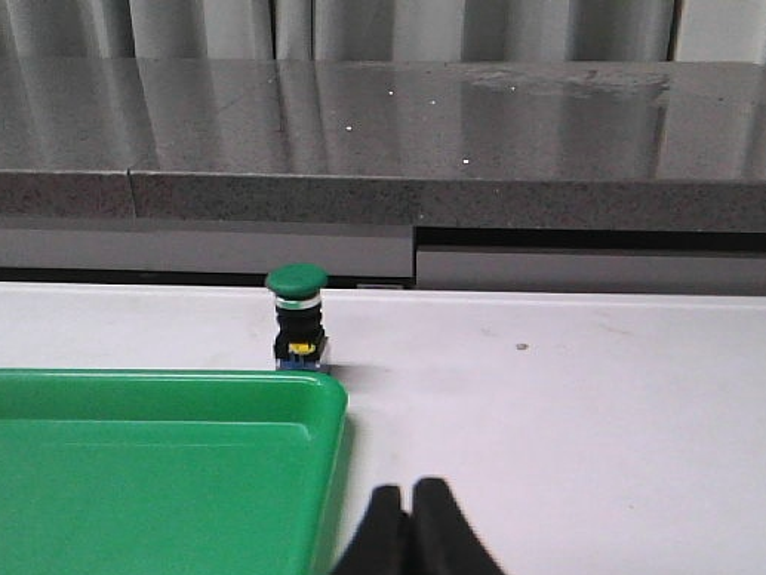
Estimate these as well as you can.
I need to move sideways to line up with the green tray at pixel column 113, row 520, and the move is 150 mm left.
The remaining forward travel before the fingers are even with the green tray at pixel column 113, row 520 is 218 mm.
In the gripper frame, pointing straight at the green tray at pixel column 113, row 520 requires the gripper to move down.
